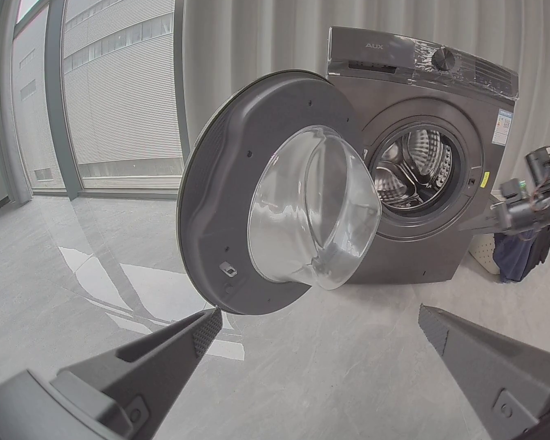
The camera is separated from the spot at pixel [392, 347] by 0.55 meters.
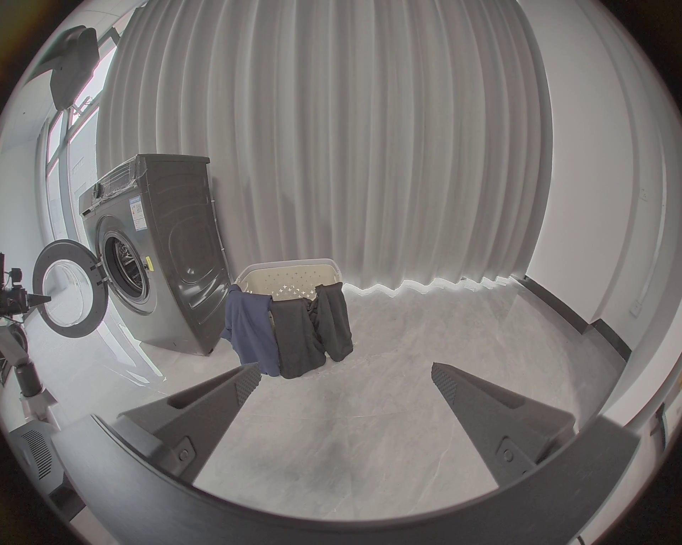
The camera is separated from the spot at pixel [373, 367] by 0.70 meters.
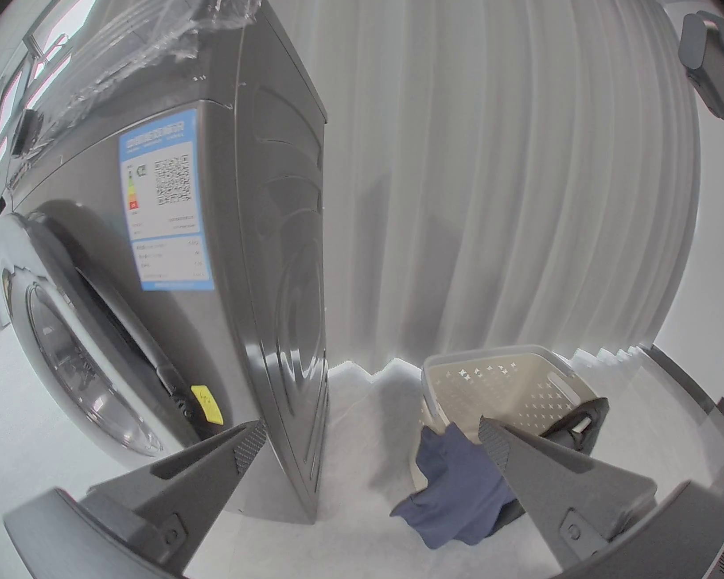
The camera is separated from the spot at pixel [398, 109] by 0.51 meters.
